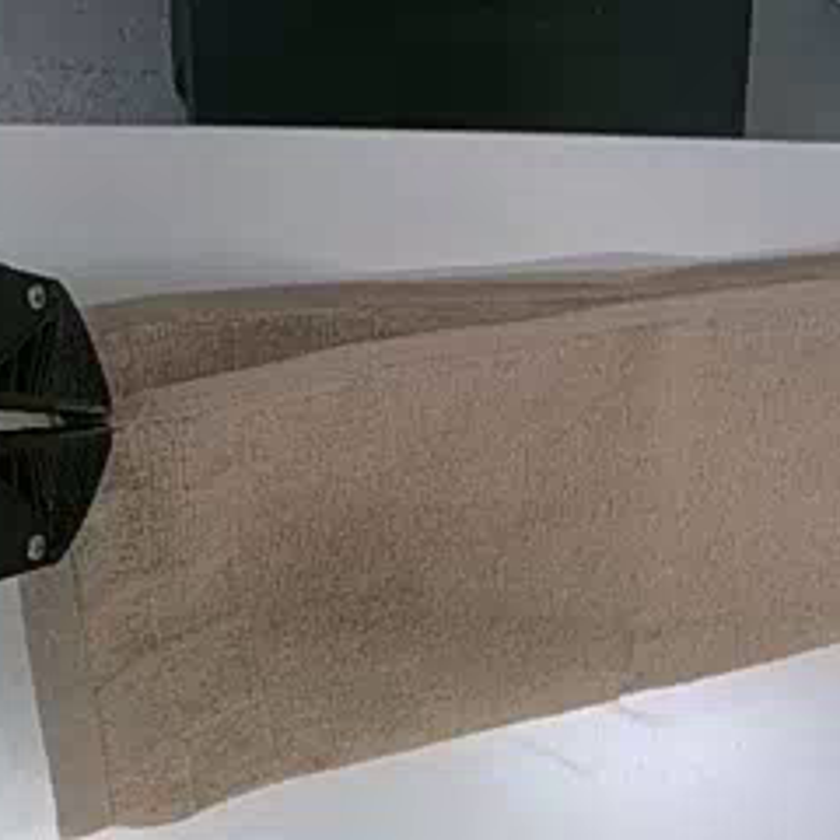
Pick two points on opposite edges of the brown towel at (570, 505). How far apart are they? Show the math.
Real span: about 16.6 cm
Edge pixels: (542, 279), (595, 700)
Span in pixels = sqrt((595 - 542)^2 + (700 - 279)^2) = 424 px
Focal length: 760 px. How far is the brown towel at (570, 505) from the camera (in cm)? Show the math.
Distance from the camera = focal length * real span / span in pixels = 760 * 16.6 / 424 = 29.8 cm
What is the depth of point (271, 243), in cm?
24.7
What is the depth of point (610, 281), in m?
0.28
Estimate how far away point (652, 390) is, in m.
0.29
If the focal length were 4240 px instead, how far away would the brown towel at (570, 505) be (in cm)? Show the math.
Distance from the camera = focal length * real span / span in pixels = 4240 * 16.6 / 424 = 166.0 cm
